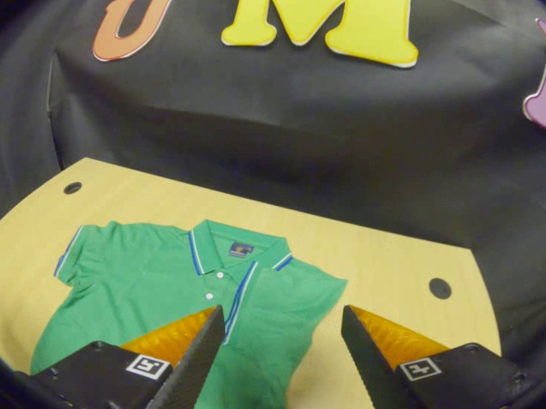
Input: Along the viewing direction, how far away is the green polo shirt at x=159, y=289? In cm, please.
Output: 28.7 cm.
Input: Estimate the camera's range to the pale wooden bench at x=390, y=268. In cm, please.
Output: 38.0 cm.
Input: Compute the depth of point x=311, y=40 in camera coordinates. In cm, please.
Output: I'd estimate 31.0 cm.
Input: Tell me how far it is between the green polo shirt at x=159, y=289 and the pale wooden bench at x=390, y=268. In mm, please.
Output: It comes to 380 mm.
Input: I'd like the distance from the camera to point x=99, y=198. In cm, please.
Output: Somewhere near 44.8 cm.
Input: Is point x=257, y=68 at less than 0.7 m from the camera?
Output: yes
